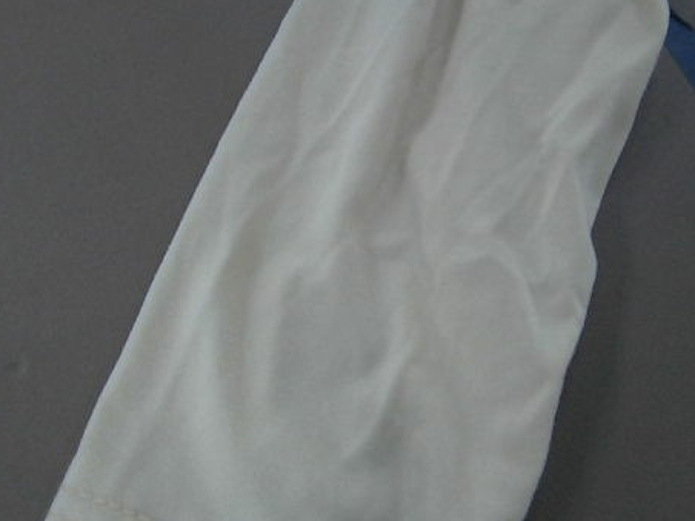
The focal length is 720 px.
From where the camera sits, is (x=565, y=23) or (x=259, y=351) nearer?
(x=259, y=351)

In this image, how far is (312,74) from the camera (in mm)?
197

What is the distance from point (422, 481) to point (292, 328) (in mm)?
46

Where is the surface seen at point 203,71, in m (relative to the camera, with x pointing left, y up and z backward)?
(0.041, 0.054, -0.203)

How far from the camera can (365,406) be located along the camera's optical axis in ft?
0.542

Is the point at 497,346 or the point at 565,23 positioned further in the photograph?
the point at 565,23

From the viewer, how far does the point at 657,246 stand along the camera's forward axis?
179mm

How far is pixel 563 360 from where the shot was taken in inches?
6.52

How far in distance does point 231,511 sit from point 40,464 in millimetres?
49

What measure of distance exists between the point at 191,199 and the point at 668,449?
133 mm

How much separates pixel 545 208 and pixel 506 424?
5.5 centimetres

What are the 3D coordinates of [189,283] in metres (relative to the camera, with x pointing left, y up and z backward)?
(0.039, -0.006, -0.180)

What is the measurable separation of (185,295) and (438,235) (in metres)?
0.065

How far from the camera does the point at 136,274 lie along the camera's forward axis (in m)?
0.185

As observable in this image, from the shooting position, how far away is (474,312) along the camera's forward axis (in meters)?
0.170

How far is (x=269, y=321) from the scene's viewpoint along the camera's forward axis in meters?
0.173

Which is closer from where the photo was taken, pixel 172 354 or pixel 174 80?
pixel 172 354

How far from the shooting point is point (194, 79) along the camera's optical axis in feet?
0.665

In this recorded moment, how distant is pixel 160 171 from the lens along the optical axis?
19.5cm

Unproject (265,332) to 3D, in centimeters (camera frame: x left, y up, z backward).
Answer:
(2.0, -1.7, -17.3)

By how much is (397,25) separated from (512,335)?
0.296 ft
